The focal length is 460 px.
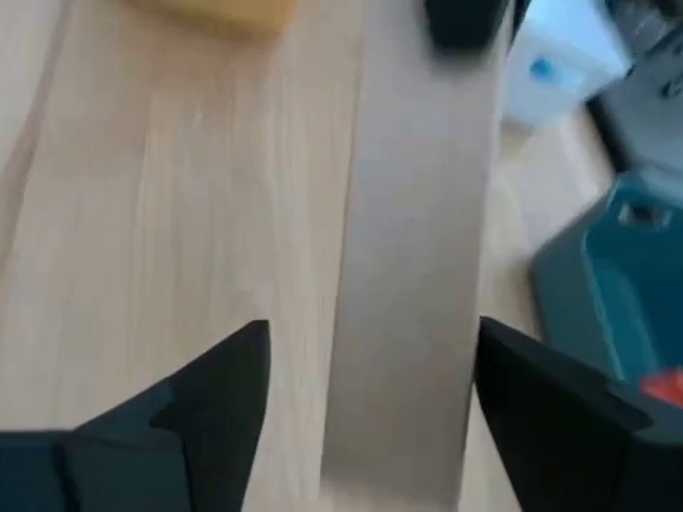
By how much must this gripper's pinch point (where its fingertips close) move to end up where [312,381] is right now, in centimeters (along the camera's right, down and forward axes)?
(-2.0, 4.1, 11.2)

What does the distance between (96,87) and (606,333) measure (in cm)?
31.0

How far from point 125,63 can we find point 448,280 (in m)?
0.242

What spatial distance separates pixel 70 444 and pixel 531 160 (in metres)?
0.437

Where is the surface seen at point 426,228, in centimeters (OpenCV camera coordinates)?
(1.6, -0.5, 9.0)

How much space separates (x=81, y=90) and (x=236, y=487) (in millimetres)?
228

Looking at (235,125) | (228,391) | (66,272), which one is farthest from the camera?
(235,125)

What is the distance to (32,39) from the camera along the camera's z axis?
23.0cm

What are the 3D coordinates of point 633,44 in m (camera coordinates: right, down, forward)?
(2.040, -1.476, 3.292)

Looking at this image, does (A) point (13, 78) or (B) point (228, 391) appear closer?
(B) point (228, 391)

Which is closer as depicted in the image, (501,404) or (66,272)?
(501,404)

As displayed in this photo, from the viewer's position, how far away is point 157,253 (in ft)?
0.694

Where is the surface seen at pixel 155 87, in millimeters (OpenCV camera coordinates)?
(-104, -95, 254)

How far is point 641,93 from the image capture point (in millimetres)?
3111

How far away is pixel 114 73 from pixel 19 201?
0.308 ft

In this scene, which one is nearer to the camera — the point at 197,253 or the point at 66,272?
the point at 66,272

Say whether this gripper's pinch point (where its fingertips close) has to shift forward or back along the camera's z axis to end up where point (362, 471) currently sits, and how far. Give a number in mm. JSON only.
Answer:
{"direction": "back", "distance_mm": 18}

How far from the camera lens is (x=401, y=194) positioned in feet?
0.298

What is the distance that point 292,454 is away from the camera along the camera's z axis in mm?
201

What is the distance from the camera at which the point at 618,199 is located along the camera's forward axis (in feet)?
1.015

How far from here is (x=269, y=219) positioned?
25.1cm

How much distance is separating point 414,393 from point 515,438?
0.019 m

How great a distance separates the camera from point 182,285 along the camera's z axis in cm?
21.1

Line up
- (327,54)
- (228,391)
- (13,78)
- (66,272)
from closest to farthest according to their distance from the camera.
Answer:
1. (228,391)
2. (66,272)
3. (13,78)
4. (327,54)

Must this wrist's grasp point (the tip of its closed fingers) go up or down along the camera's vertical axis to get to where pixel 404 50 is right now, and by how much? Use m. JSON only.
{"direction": "up", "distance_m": 0.060}

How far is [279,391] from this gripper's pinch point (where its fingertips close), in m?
0.116

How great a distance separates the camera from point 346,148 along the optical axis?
12.06 inches
